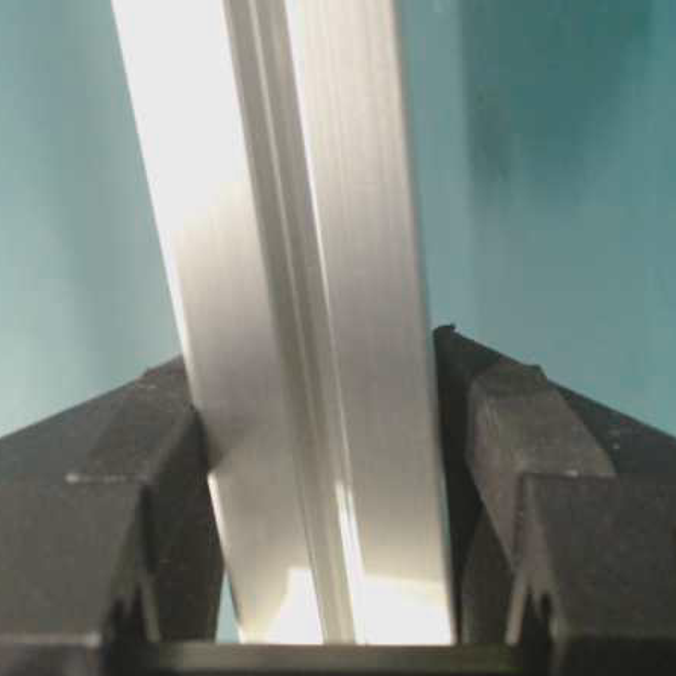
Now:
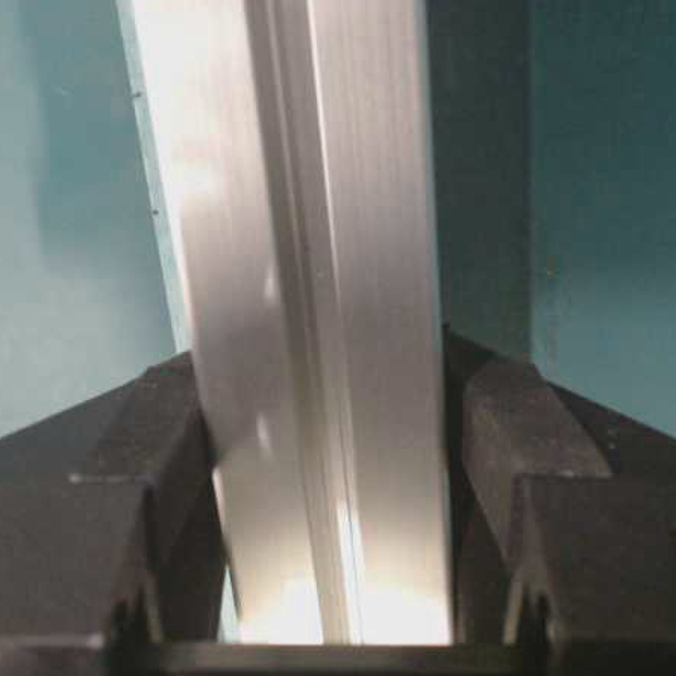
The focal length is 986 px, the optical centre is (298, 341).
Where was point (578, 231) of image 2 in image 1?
[515, 122]
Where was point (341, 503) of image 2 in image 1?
moved
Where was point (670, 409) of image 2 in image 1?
[582, 240]
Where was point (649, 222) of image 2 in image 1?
[558, 115]
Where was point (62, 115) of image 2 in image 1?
hidden
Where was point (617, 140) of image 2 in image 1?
[535, 65]
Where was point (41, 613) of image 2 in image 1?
on the gripper
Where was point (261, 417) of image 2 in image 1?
moved
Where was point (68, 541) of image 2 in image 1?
on the gripper
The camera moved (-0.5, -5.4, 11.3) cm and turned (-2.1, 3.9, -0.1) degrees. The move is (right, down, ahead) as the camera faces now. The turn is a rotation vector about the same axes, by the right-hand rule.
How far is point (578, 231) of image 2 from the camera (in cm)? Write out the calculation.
In image 1: (515, 122)
Lens distortion: small
Without the rotation = (515, 122) rotated by (2.1, -3.9, 0.1) degrees = (448, 87)
Disparity in y = 87 - 231 = -144 px
Pixels from centre = 87 - 341 = -254 px
Depth = (focal length * move down - pixels from centre * move ahead) / disparity = (986 * (-5.4) - (-254) * 11.3) / (-144) = (-5324.4 - (-2870.2)) / (-144) = -2454.2 / (-144) = 17.0 cm
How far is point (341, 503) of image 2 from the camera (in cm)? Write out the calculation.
In image 1: it moved, so can't triangulate
Depth by eye ~ 12.2 cm
